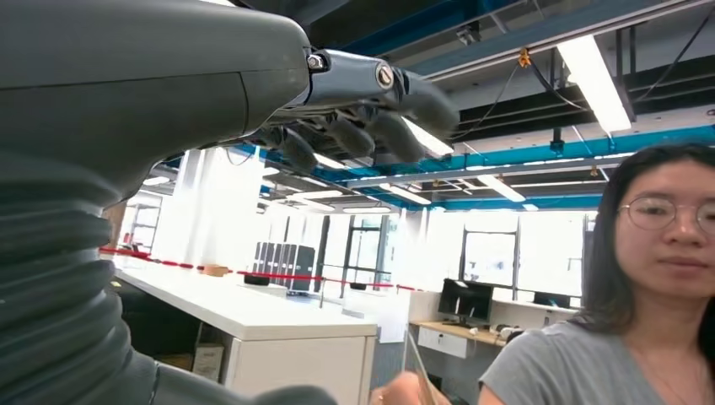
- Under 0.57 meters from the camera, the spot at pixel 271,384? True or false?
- true
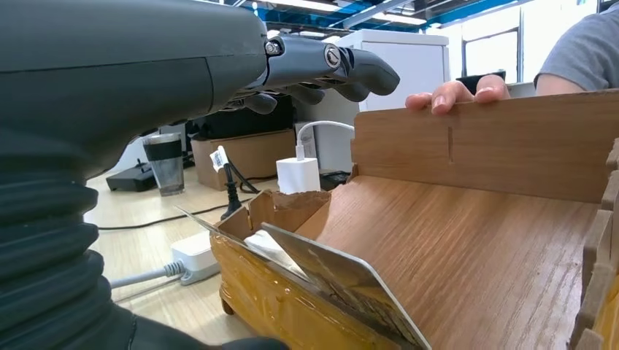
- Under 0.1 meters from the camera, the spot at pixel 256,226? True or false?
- false
